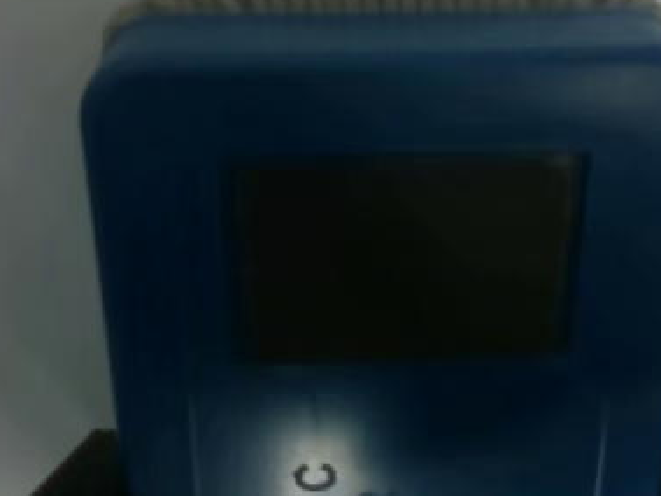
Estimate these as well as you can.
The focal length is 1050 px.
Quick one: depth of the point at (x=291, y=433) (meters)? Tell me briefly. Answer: The depth of the point at (x=291, y=433) is 0.101 m.
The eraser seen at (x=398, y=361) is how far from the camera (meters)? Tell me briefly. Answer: Looking through the camera, the eraser seen at (x=398, y=361) is about 0.098 m away.
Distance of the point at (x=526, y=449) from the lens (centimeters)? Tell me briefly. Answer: The point at (x=526, y=449) is at a depth of 10.2 cm.
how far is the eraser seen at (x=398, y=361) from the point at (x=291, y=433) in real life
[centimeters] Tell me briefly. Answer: The estimated distance from the eraser seen at (x=398, y=361) to the point at (x=291, y=433) is 1.3 cm.
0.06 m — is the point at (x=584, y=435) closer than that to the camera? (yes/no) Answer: no
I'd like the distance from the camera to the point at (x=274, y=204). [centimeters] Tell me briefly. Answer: The camera sees the point at (x=274, y=204) at a depth of 9.2 cm.
